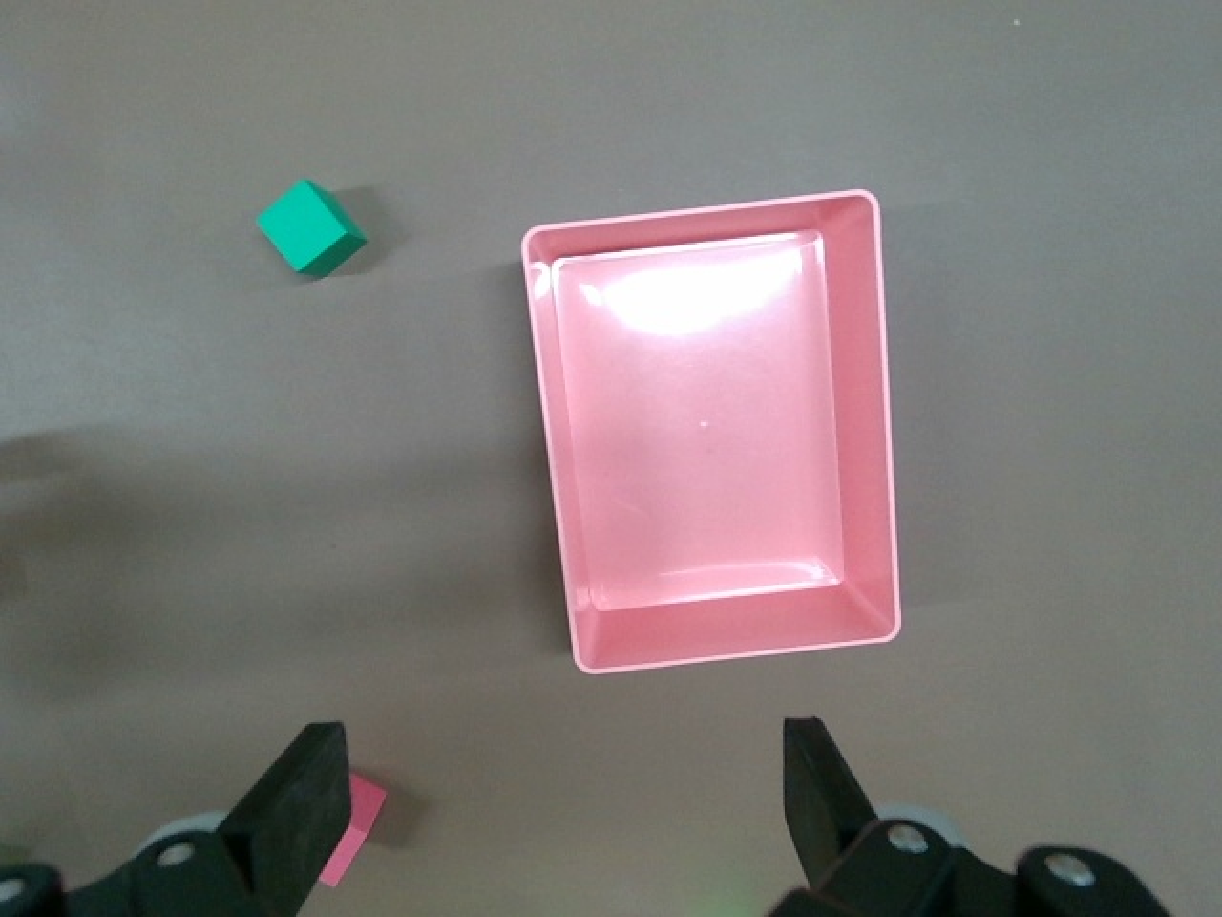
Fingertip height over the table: 0.458 metres
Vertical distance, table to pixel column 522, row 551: 0.000 metres
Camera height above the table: 0.610 metres
